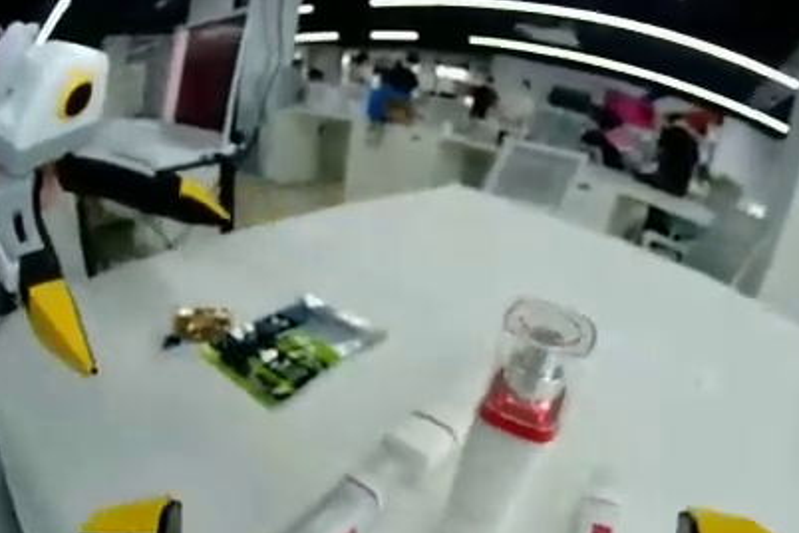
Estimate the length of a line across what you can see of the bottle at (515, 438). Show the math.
True size ≈ 3.4 cm
Opposite edges: (473, 424), (545, 448)
Apparent size = √((545 − 473)² + (448 − 424)²) = 76 px
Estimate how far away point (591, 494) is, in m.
0.258
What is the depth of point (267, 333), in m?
0.406
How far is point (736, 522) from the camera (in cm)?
7.7
